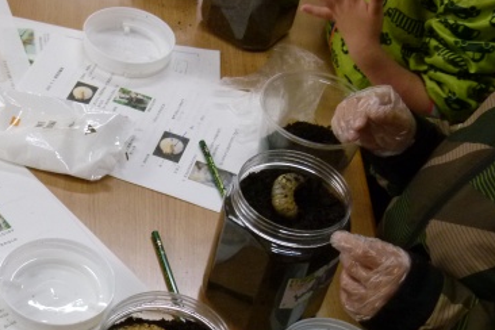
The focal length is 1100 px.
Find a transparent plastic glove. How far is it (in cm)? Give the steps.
Location: (368, 272)
Opposite edges: (365, 237), (371, 317)
Apparent size = √((371 - 365)² + (317 - 237)²) = 80 px
Real size ≈ 6.4 cm
Distance from the camera = focal length · real size / apparent size = 1100 · 6.4 / 80 = 88.0 cm
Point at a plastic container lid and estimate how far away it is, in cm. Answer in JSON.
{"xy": [56, 287], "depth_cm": 95.5}
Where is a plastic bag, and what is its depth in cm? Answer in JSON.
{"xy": [46, 133], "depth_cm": 105.8}
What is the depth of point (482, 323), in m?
0.893
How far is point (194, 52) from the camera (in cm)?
124.3
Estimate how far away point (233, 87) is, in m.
1.205
